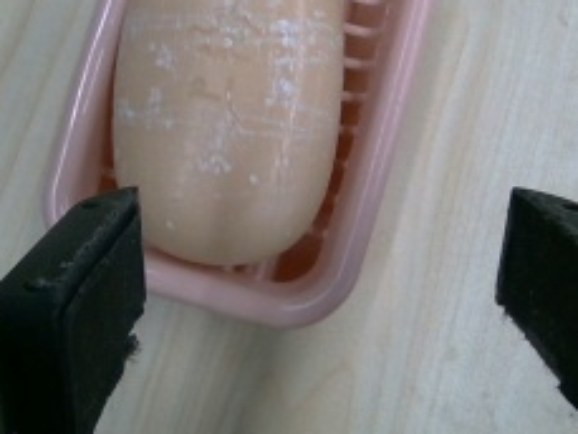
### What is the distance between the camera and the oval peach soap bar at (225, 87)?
about 12.8 centimetres

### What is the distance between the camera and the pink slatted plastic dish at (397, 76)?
about 14.1 centimetres

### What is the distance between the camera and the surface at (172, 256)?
about 14.6 centimetres

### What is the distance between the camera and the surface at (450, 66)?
about 17.3 centimetres

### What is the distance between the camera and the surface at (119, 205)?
about 8.7 centimetres

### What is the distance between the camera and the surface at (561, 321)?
about 8.3 centimetres

